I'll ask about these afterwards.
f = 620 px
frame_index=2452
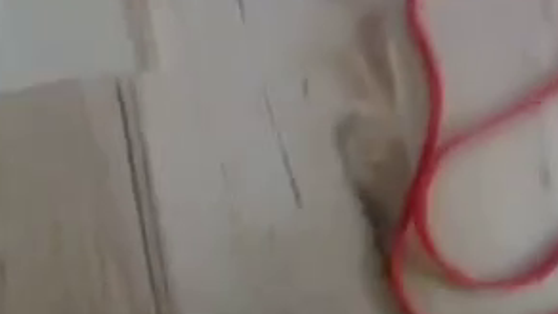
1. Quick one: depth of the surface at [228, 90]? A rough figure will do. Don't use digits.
Twelve centimetres.
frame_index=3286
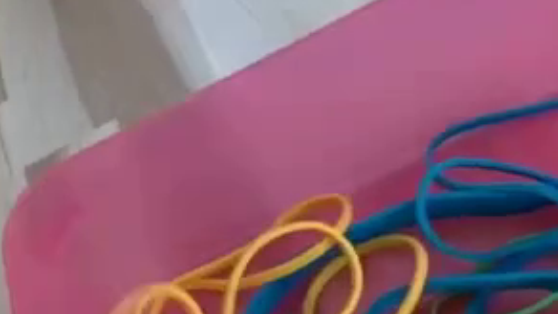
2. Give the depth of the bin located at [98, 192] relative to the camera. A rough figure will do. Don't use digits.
Seventeen centimetres.
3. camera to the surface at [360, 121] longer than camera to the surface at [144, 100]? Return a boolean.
False
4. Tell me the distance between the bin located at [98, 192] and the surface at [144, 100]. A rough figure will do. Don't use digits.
Eight centimetres.
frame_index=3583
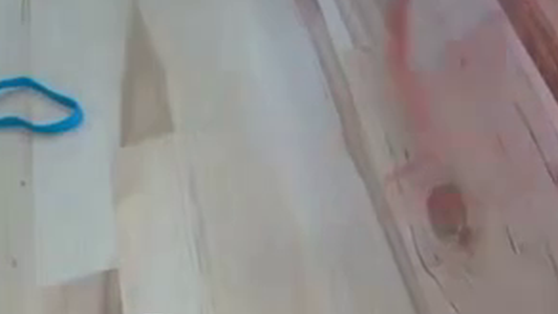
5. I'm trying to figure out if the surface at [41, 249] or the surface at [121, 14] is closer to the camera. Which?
The surface at [41, 249].
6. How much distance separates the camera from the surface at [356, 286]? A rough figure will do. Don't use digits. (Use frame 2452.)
Eleven centimetres.
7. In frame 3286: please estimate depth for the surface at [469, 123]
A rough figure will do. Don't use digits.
Twenty centimetres.
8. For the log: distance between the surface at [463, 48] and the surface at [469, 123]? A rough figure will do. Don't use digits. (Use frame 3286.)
Three centimetres.
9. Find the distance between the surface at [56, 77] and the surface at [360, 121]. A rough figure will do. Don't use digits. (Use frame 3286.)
Fourteen centimetres.
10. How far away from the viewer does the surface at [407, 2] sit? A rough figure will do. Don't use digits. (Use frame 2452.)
Twelve centimetres.
